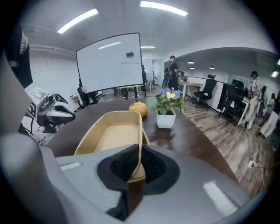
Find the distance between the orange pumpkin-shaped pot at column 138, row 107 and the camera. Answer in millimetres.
307 mm
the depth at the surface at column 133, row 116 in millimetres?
188 mm
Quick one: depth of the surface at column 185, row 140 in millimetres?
192 mm
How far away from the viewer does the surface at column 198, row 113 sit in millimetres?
1575 mm
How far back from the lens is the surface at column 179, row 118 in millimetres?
301 mm
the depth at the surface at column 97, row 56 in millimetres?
780 mm
